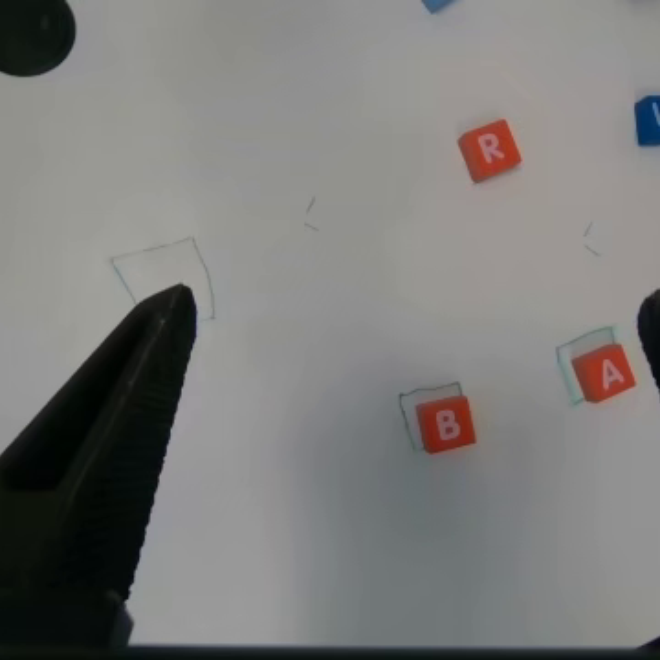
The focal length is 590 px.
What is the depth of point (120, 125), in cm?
34.8
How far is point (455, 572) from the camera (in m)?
0.368
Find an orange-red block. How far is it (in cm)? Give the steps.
Pixel: (444, 415)
Edge pixels: (420, 429), (472, 418)
Size in the image = √((472 - 420)² + (429 - 418)²) = 53 px
Physical size ≈ 3.3 cm
Distance = focal length · physical size / size in the image = 590 · 3.3 / 53 = 36.7 cm
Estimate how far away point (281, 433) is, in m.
0.355
